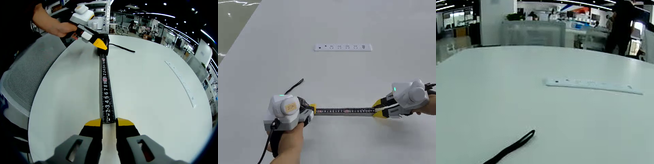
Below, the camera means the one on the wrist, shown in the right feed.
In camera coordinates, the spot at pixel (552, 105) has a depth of 32.1 cm.
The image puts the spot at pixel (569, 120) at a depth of 27.6 cm.
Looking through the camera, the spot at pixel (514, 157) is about 19.0 cm away.
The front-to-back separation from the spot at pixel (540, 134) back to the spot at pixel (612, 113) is 7.5 cm.
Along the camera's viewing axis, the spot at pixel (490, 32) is 492.9 cm out.
